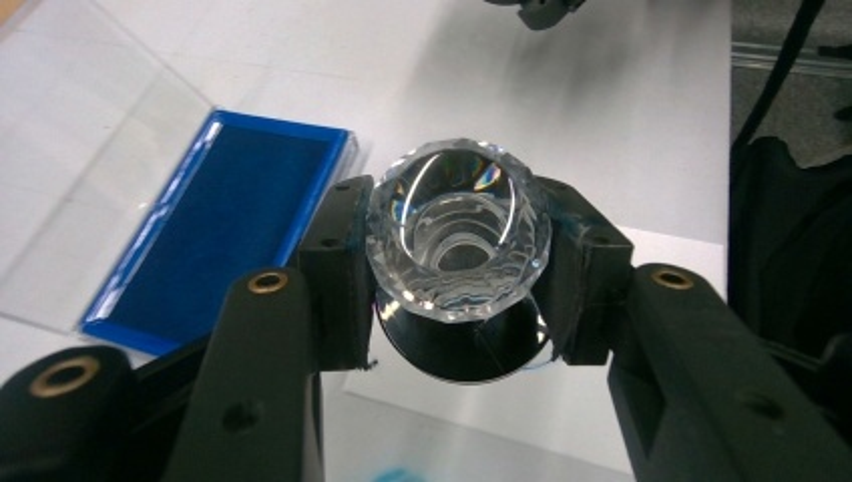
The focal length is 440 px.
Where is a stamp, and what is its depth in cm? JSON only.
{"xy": [459, 242], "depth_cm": 10.2}
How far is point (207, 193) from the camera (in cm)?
21.9
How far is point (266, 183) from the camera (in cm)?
21.9
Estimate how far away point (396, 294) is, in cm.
9.2
